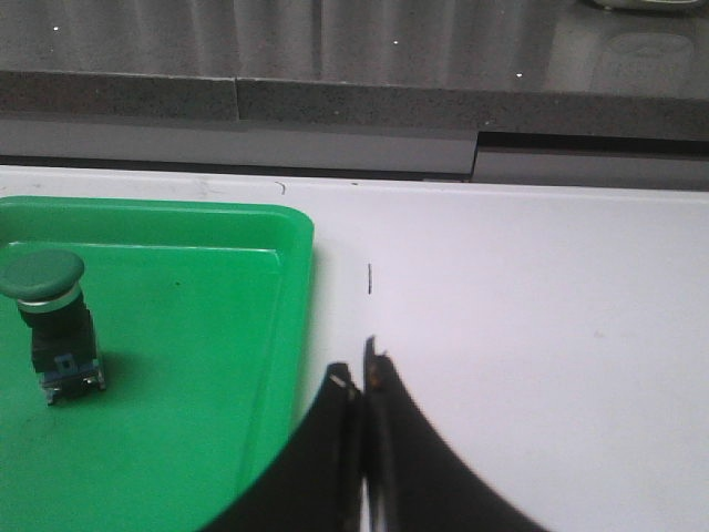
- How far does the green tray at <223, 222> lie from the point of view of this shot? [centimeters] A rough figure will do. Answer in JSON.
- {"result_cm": 42}
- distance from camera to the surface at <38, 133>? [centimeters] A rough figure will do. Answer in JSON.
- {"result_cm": 52}
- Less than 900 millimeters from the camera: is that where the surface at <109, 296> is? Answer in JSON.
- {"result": true}
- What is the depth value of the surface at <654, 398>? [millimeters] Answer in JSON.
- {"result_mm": 315}
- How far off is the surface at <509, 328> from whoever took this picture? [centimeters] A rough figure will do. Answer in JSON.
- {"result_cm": 36}
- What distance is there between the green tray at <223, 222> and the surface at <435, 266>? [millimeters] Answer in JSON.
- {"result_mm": 166}
